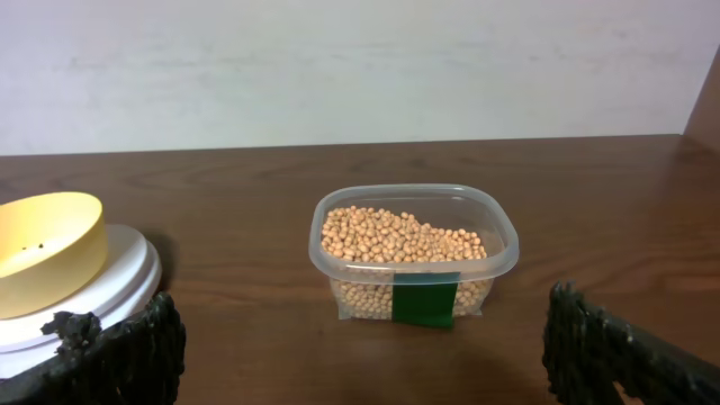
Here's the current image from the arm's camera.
By how much, and which way, is the white scale at (x=116, y=294) off to the side of the gripper? Give it in centimeters. Answer: 18.9 centimetres to the left.
How far do I need to slide sideways to line up with the pale yellow bowl at (x=53, y=237)? Give it in centimeters. Answer: 27.1 centimetres to the left.
Find the depth of the white scale at (x=116, y=294). Give it in centimeters. Answer: 28.4 centimetres.
